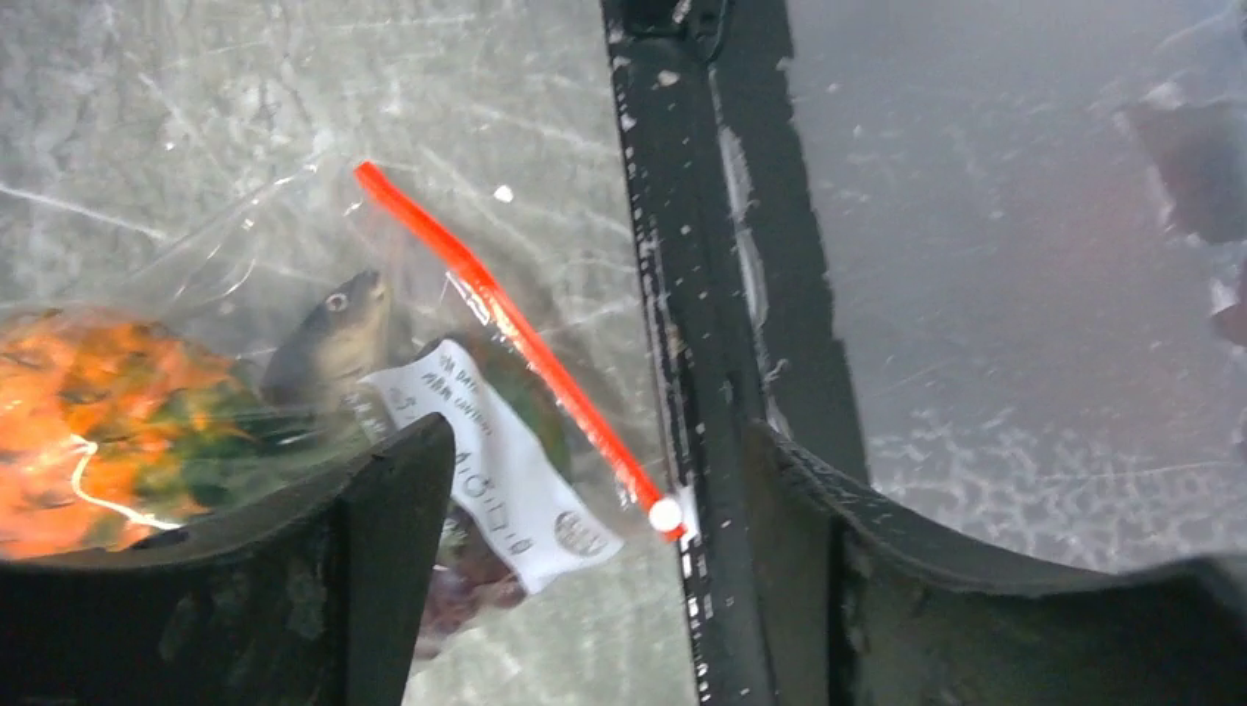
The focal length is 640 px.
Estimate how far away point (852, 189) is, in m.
0.401
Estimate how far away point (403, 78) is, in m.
0.372
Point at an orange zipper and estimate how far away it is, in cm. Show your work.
Location: (427, 228)
Endpoints: (367, 161), (686, 532)
Size in pixels = √((686 − 367)² + (532 − 161)²) = 489 px
Physical size ≈ 27.2 cm
Distance from the camera = focal length × physical size ÷ size in pixels = 640 × 27.2 ÷ 489 = 35.6 cm
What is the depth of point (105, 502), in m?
0.215
